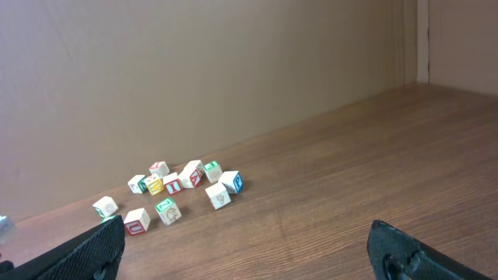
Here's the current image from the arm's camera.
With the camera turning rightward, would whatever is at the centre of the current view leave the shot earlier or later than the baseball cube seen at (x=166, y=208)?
later

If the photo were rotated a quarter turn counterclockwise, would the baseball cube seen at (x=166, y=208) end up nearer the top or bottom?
bottom

